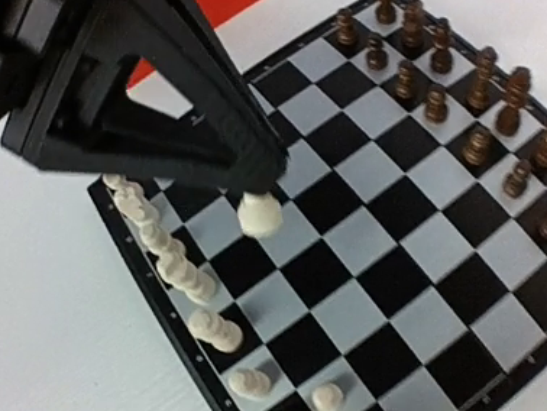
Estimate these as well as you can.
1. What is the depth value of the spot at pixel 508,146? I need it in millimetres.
288 millimetres
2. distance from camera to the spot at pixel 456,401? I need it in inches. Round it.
9 inches
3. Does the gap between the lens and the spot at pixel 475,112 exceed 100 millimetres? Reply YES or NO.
YES
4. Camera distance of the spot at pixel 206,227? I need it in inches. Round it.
12 inches
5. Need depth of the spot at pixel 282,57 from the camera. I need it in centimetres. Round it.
36 centimetres
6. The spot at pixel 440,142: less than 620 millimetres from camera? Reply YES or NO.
YES
